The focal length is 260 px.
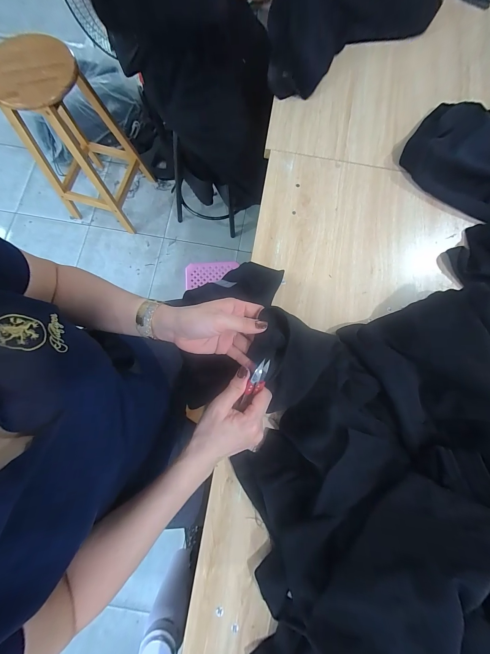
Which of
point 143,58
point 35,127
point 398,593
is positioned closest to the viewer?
point 398,593

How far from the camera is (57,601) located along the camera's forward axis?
10.21 inches

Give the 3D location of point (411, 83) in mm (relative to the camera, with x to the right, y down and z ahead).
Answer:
(378, -553, 576)

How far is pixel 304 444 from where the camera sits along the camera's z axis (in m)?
0.401

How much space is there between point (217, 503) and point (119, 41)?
1.034 meters

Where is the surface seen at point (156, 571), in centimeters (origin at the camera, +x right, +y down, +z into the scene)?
(-35.6, 97.4, 109.2)

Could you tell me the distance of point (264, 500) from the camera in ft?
1.422

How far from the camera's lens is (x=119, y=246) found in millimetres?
1311

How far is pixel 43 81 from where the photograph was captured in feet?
2.433

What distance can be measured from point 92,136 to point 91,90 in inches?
15.50

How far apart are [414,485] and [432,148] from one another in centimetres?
61.6

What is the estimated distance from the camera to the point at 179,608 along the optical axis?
0.544 meters

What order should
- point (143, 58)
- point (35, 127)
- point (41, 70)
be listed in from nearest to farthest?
point (143, 58)
point (41, 70)
point (35, 127)

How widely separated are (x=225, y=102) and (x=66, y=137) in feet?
1.883

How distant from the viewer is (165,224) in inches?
52.80

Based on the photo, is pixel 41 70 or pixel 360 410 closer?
pixel 360 410

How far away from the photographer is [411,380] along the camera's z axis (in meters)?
0.408

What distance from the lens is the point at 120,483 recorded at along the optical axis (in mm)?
334

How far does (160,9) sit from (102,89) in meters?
0.921

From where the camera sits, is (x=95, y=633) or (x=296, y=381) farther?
(x=95, y=633)

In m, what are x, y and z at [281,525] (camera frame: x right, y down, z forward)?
(0.055, 0.298, 0.412)

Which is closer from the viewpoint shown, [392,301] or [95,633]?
[392,301]

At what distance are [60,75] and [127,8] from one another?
1.232 feet
